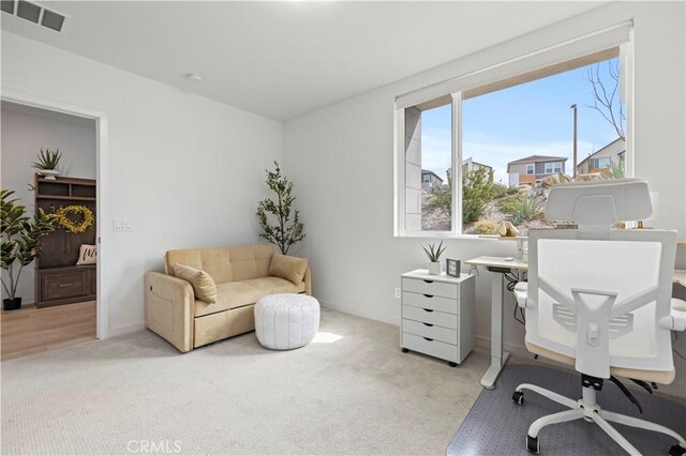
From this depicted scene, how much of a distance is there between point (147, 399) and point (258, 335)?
3.07 feet

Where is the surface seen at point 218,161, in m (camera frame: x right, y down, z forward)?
(-1.55, -0.83, 3.74)

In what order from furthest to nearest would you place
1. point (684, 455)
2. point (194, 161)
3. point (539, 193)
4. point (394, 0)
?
1. point (194, 161)
2. point (539, 193)
3. point (394, 0)
4. point (684, 455)

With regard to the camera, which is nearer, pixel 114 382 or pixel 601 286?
pixel 601 286

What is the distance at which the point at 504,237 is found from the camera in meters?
2.34

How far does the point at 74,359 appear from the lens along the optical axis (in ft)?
7.96

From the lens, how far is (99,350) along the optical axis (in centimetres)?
259

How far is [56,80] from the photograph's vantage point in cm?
260

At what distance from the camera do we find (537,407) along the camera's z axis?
5.88ft

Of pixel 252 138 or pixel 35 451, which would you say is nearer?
pixel 35 451

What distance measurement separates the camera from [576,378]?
2.12 meters

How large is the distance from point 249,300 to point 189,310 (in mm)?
565

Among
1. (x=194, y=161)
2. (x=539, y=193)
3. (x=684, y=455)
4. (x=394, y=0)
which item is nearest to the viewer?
(x=684, y=455)

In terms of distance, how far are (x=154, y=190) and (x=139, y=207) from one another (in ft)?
0.77

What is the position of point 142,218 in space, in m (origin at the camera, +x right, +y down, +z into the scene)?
(-2.08, -0.09, 3.12)

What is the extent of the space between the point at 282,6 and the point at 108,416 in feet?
9.19

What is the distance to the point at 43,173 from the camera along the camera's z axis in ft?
13.2

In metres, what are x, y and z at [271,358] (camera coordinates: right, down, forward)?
(-0.59, 1.07, 2.47)

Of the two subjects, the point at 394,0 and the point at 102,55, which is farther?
the point at 102,55

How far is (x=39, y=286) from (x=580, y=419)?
5.75 metres

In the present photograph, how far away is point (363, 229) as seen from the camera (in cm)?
353

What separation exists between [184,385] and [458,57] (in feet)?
11.4

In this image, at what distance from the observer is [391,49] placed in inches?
103
